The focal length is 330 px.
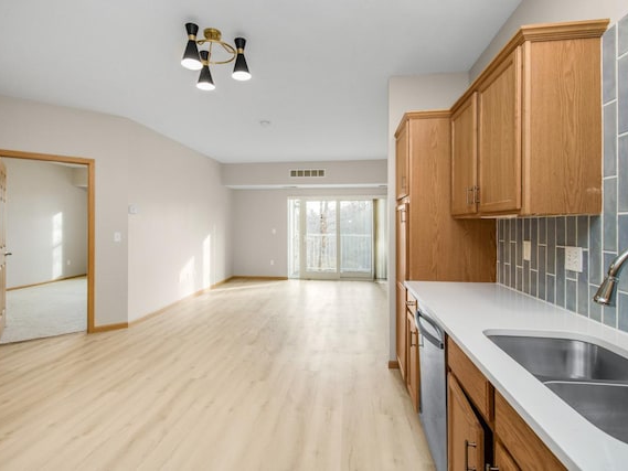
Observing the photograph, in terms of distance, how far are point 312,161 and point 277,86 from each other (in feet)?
11.9

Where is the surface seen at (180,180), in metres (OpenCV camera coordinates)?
(-2.19, -0.90, 5.26)

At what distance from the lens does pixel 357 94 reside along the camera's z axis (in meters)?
3.38

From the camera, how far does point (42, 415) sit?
7.01 feet

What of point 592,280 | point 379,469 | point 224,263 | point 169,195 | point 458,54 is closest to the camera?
point 592,280

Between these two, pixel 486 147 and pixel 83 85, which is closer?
pixel 486 147

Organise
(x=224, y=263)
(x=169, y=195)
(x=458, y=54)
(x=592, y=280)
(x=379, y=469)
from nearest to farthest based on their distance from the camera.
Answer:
(x=592, y=280) → (x=379, y=469) → (x=458, y=54) → (x=169, y=195) → (x=224, y=263)

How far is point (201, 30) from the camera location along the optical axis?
224cm

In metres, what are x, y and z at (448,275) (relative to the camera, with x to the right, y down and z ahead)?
(0.96, 0.28, 2.35)

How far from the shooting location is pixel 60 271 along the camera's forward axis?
7.62m

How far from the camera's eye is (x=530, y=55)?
1.38 m

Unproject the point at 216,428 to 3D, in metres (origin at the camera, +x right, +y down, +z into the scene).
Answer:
(-0.61, 1.22, 2.04)

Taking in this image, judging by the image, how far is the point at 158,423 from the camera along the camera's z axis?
6.82 ft

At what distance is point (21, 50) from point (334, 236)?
20.0ft

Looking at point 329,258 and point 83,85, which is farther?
point 329,258

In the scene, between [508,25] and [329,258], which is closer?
[508,25]

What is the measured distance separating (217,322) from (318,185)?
3741 mm

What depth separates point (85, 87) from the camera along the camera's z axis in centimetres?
312

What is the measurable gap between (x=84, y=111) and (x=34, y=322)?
285 centimetres

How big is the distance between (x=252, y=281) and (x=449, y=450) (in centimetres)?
633

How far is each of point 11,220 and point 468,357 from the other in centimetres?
862

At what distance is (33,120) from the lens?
3443 mm

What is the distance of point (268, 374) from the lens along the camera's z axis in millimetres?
2799
